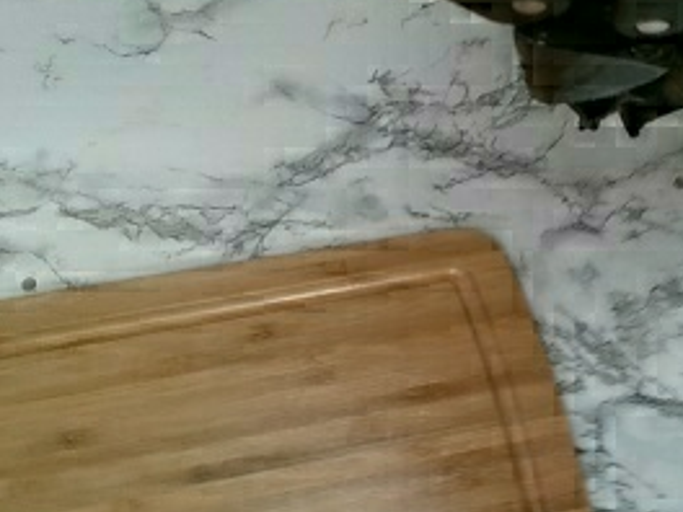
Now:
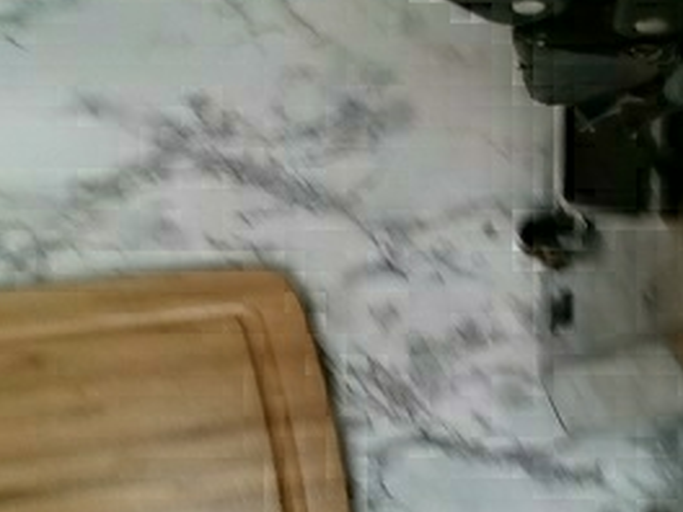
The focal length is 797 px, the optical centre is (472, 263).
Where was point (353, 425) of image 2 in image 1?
[564, 385]
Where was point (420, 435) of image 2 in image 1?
[633, 394]
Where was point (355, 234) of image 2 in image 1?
[547, 196]
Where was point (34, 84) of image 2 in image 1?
[233, 75]
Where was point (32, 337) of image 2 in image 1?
[260, 309]
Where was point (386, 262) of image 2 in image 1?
[580, 222]
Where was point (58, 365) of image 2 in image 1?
[287, 334]
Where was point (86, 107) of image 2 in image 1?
[279, 90]
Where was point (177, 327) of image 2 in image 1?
[394, 292]
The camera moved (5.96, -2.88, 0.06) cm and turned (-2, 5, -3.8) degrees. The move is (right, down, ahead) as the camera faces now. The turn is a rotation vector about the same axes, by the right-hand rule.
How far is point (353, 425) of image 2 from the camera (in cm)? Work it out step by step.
In image 1: (564, 385)
Lens distortion: small
Without the rotation = (564, 385) rotated by (2, -5, 3.8) degrees = (487, 360)
Shift in x = 487 − 353 = 134 px
Pixels from centre = 487 − 472 = 15 px
Depth = (focal length × move right − pixels from centre × move ahead) ÷ shift = (797 × 5.96 − 15 × 0.06) ÷ 134 = (4750.12 − 0.9) ÷ 134 = 4749.22 ÷ 134 = 35.4 cm
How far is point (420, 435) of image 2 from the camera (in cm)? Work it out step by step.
In image 1: (633, 394)
Lens distortion: small
Without the rotation = (633, 394) rotated by (2, -5, 3.8) degrees = (553, 372)
Shift in x = 553 − 420 = 133 px
Pixels from centre = 553 − 472 = 81 px
Depth = (focal length × move right − pixels from centre × move ahead) ÷ shift = (797 × 5.96 − 81 × 0.06) ÷ 133 = (4750.12 − 4.86) ÷ 133 = 4745.26 ÷ 133 = 35.7 cm
